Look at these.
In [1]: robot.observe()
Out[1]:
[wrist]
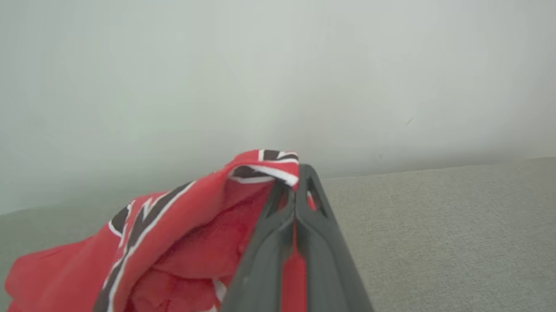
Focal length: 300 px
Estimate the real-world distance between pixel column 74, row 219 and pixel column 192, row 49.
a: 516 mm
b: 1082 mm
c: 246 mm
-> c
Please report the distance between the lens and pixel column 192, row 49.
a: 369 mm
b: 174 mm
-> a
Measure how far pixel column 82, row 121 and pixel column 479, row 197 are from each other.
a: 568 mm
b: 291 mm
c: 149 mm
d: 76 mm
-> a
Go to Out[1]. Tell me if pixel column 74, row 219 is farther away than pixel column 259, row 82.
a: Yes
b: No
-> b
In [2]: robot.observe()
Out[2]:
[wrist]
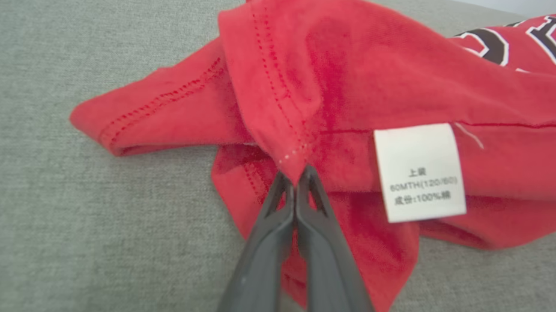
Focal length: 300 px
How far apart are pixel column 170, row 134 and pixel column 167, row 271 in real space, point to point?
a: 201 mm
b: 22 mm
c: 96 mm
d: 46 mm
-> d
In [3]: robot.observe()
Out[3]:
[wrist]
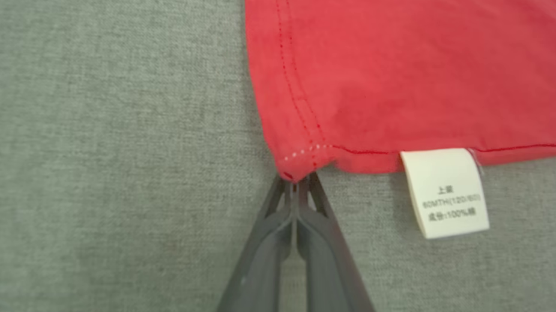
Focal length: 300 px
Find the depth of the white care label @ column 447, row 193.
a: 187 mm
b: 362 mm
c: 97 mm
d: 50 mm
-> c
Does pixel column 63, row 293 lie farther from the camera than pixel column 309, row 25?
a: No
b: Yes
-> a
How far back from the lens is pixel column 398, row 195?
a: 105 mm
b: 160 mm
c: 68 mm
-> a
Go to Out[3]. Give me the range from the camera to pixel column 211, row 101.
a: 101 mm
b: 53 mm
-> a
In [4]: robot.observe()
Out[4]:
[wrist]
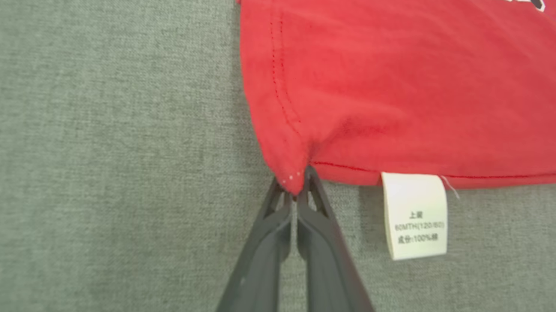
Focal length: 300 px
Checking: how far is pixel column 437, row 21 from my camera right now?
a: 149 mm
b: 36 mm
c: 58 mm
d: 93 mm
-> a
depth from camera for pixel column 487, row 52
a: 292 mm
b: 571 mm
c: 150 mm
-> c
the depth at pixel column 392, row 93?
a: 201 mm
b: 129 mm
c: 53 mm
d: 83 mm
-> b
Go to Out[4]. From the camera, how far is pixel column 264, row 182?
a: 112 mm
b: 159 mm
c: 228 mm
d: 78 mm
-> a
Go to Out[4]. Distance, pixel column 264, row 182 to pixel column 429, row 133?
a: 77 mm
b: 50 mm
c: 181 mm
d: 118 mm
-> a
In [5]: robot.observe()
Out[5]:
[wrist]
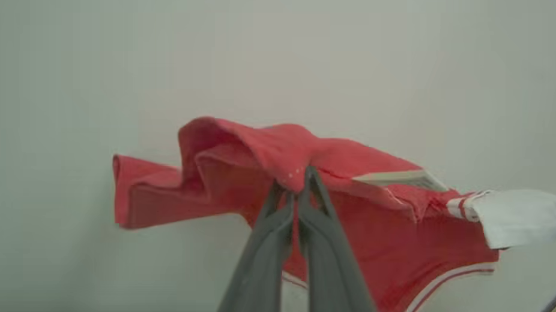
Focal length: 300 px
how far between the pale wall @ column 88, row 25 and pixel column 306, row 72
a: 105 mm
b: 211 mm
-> b
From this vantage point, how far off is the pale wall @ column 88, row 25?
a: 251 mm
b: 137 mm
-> a
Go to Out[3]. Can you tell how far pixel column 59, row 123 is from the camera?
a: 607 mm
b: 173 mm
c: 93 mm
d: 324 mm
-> c
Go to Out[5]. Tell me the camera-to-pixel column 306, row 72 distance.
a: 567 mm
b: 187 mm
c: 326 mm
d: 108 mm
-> c
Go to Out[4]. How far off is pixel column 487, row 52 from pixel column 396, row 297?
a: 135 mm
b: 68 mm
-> a
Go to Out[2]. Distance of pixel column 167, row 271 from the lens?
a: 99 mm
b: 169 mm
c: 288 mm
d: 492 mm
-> a
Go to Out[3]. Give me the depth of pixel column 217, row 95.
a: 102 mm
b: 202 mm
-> a
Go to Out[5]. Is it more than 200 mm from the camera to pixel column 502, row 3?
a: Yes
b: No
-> a
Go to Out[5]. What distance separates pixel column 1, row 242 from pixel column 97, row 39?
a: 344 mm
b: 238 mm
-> b
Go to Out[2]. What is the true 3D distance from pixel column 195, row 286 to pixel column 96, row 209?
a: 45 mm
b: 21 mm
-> a
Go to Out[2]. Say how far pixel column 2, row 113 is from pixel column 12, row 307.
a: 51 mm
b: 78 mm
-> b
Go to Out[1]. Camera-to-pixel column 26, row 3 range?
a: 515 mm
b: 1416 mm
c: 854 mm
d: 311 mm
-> d
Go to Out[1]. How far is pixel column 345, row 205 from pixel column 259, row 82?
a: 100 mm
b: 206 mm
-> b
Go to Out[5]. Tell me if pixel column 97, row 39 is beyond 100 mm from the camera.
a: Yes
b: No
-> a
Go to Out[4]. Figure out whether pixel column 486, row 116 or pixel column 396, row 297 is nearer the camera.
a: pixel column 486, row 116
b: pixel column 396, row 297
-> b
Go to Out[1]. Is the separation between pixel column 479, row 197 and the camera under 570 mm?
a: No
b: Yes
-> b
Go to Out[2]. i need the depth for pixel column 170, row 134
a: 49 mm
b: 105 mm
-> b
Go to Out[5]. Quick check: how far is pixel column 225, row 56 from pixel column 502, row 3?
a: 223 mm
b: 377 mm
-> b
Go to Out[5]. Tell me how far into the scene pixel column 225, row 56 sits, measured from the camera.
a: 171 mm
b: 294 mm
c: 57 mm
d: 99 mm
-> b
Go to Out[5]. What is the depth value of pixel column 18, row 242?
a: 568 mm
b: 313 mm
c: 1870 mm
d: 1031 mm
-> b
